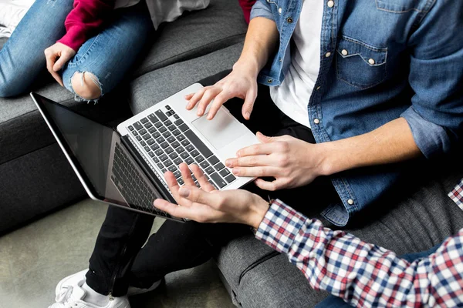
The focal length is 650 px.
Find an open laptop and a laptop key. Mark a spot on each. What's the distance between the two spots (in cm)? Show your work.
Open laptop: at (147, 149), depth ≈ 112.6 cm
Laptop key: at (198, 144), depth ≈ 111.4 cm
Difference across the image ≈ 9.1 cm
Depth difference = 112.6 − 111.4 = 1.2 cm
Straight-line distance = √(difference across the image² + depth difference²) = √(9.1² + 1.2²) = 9.2 cm
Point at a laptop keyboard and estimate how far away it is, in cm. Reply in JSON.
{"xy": [177, 147], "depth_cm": 112.1}
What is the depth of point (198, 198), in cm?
97.6
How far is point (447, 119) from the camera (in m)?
1.012
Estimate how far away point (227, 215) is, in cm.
99.0
